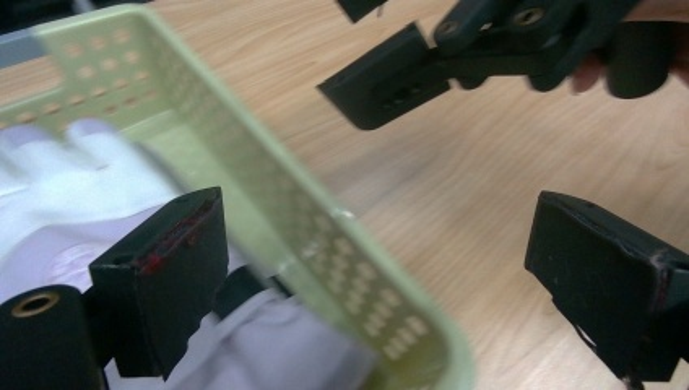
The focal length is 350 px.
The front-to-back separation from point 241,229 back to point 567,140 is 0.071 metres.
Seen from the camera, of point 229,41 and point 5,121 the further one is point 229,41.
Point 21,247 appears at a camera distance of 0.144 metres.
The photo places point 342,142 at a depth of 0.287 metres.
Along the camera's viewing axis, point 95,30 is 0.223 metres out.
